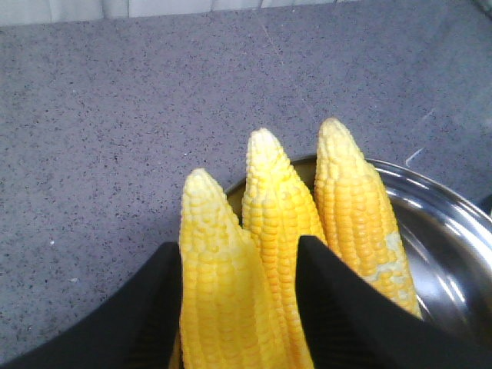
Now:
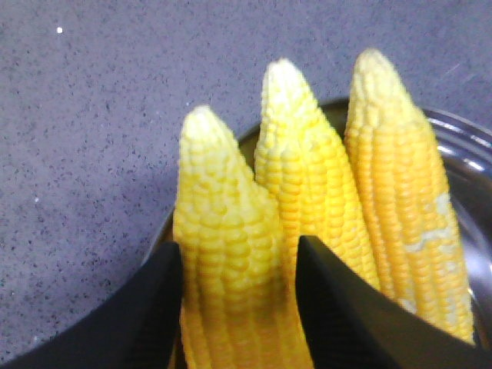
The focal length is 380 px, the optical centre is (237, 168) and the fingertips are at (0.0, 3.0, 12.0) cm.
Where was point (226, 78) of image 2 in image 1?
[219, 130]
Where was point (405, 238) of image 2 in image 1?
[363, 270]
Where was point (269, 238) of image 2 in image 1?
[251, 270]
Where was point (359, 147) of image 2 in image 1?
[325, 195]
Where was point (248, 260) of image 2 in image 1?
[235, 287]
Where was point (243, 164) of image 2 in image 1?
[230, 213]
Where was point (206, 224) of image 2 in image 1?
[203, 260]
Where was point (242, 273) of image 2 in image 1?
[231, 297]
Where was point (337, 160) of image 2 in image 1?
[305, 207]
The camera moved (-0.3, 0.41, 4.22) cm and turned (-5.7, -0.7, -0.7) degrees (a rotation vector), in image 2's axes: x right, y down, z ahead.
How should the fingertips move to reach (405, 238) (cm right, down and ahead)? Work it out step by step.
Same point in image 1: (363, 270)
Lens distortion: small
Corrected for the turn = (363, 270) rotated by (5.7, 0.7, 0.7) degrees = (364, 232)
Shift in x = 364 - 405 = -41 px
Pixels from centre = 364 - 237 = 127 px
Depth = (focal length * move right - pixels from centre * move ahead) / shift = (380 * (-0.3) - 127 * 4.22) / (-41) = (-114 - 535.94) / (-41) = -649.94 / (-41) = 15.9 cm
Right of the camera = (x - centre x) * depth / focal length = (405 - 237) * 15.9 / 380 = 7.0 cm
Down from the camera = (y - centre y) * depth / focal length = (238 - 168) * 15.9 / 380 = 2.9 cm
From the fingertips = (right, down, depth) - fingertips = (7.0, 2.9, 15.9) - (0.0, 3.0, 12.0) = (7.0, -0.1, 3.9) cm
Between the fingers? no
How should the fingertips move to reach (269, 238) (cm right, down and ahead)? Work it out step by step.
Same point in image 1: (251, 270)
Lens distortion: small
Corrected for the turn = (251, 270) rotated by (5.7, 0.7, 0.7) degrees = (254, 231)
Shift in x = 254 - 269 = -15 px
Pixels from centre = 254 - 237 = 17 px
Depth = (focal length * move right - pixels from centre * move ahead) / shift = (380 * (-0.3) - 17 * 4.22) / (-15) = (-114 - 71.74) / (-15) = -185.74 / (-15) = 12.4 cm
Right of the camera = (x - centre x) * depth / focal length = (269 - 237) * 12.4 / 380 = 1.0 cm
Down from the camera = (y - centre y) * depth / focal length = (238 - 168) * 12.4 / 380 = 2.3 cm
From the fingertips = (right, down, depth) - fingertips = (1.0, 2.3, 12.4) - (0.0, 3.0, 12.0) = (1.0, -0.7, 0.4) cm
Between the fingers? maybe
